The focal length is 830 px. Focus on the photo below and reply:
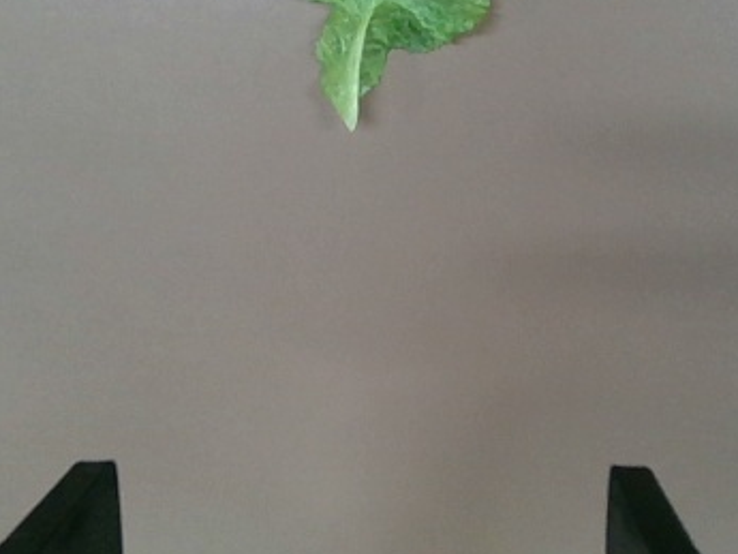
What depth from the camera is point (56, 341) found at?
698 millimetres

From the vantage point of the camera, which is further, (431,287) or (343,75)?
(431,287)

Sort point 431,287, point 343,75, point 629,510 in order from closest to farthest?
point 629,510 < point 343,75 < point 431,287

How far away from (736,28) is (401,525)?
18.90 inches

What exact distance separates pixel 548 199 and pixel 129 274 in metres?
0.336

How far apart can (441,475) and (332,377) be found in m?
0.124

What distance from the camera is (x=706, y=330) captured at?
0.646 m

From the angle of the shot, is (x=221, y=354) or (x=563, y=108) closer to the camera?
(x=563, y=108)

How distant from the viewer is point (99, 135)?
2.107 feet

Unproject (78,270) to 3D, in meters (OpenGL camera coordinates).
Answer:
(-0.232, 0.007, -0.678)

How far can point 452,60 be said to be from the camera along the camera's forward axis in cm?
60.1

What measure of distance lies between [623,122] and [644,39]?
0.063 metres

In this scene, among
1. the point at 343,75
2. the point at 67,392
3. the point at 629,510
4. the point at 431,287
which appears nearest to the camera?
the point at 629,510

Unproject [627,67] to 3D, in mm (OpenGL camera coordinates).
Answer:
(191, 154, -590)

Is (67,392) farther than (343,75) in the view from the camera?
Yes

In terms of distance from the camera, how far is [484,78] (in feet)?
1.976

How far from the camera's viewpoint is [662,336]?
0.651 metres

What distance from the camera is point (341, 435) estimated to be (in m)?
0.701

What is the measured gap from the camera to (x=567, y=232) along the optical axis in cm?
63.2

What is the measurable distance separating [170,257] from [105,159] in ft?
0.298

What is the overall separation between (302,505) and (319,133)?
317mm

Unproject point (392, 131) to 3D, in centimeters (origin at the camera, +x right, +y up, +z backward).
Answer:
(1.8, 11.1, -62.1)

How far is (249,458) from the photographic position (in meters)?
0.716
